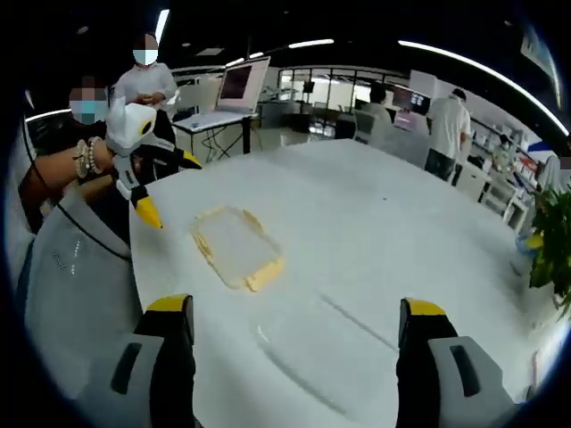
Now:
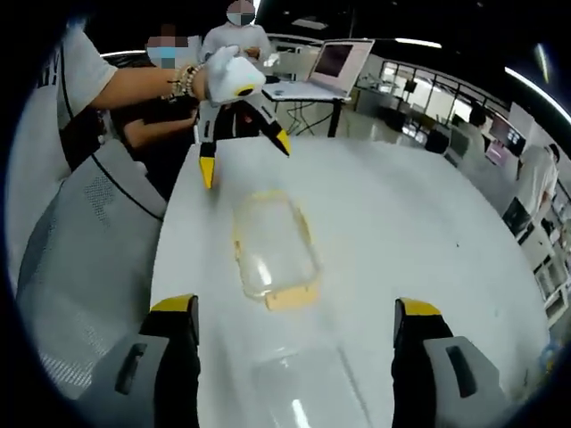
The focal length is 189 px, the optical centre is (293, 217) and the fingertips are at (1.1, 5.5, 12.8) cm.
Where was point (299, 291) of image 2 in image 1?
[270, 267]
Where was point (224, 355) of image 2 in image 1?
[226, 338]
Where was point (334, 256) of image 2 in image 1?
[286, 236]
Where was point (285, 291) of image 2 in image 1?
[260, 270]
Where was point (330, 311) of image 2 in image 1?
[302, 274]
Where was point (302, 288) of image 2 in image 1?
[272, 264]
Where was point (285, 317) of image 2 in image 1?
[267, 292]
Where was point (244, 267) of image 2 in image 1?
[218, 267]
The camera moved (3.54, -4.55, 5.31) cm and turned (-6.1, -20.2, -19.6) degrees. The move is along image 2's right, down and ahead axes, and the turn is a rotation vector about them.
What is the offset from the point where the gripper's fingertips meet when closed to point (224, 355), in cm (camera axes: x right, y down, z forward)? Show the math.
Same point in image 1: (226, 338)
Lens distortion: too large to triangulate
Estimated depth: about 15.8 cm
Right of the camera: about -7.6 cm
Down from the camera: about 15.3 cm
From the fingertips = (right, down, depth) - fingertips = (-7.6, 15.3, 15.8) - (1.1, 5.5, 12.8) = (-8.7, 9.8, 3.0) cm
Would the fingertips close on that exact spot? no
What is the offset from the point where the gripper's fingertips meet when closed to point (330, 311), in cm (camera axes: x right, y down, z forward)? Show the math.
Same point in image 1: (302, 274)
Lens distortion: too large to triangulate
Estimated depth: about 21.1 cm
Right of the camera: about 4.6 cm
Down from the camera: about 11.7 cm
From the fingertips = (right, down, depth) - fingertips = (4.6, 11.7, 21.1) - (1.1, 5.5, 12.8) = (3.5, 6.2, 8.3) cm
Would the fingertips close on that exact spot? no
